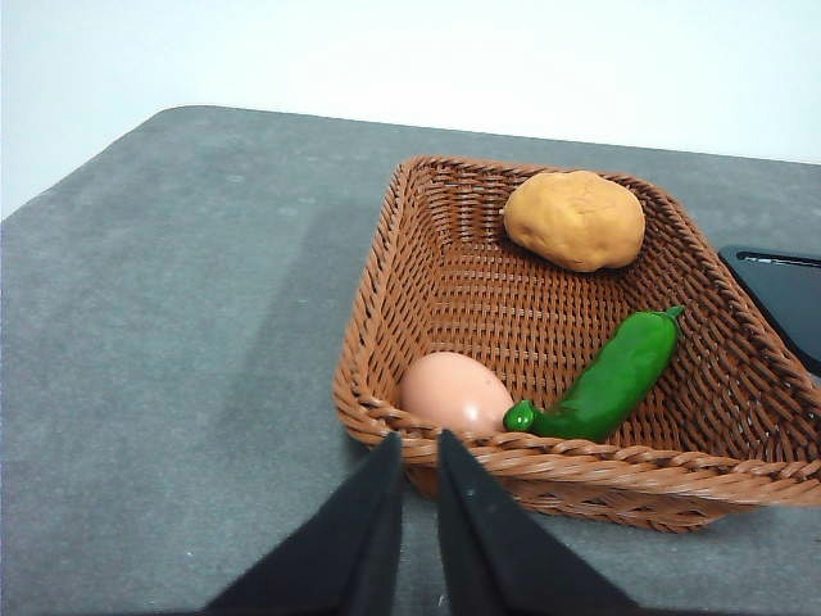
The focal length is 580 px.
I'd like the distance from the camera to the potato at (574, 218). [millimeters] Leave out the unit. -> 374
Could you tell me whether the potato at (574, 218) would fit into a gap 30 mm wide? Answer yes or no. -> no
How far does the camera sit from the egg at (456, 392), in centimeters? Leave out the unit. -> 24.2
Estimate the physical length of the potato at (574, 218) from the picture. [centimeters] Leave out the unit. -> 9.1
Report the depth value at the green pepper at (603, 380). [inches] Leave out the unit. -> 10.7
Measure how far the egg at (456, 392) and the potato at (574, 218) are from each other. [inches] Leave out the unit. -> 7.1
